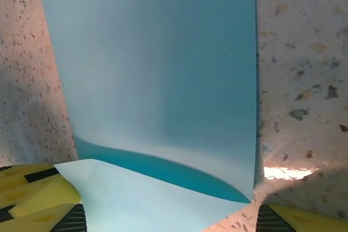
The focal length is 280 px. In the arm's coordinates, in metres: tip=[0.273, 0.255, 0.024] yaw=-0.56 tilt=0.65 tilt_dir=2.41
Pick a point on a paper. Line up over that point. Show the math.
Paper: pixel (151, 46)
Spot straight below the gripper: (199, 191)
Error right in the picture ~ -0.020 m
Error up in the picture ~ 0.052 m
Picture right, in the arm's axes = (cos(yaw), sin(yaw)) = (cos(-0.56), sin(-0.56)) = (0.847, -0.531)
Picture up, in the arm's axes = (-sin(yaw), cos(yaw)) = (0.531, 0.847)
Move = error right * picture right + error up * picture up = -0.020 * (0.847, -0.531) + 0.052 * (0.531, 0.847) = (0.011, 0.055) m
Goal = tip + move = (0.273, 0.255) + (0.011, 0.055) = (0.284, 0.310) m
Length of the move = sqrt(0.011**2 + 0.055**2) = 0.056 m
Lined up already (within 0.02 m)? 0.056 >= 0.02, so no
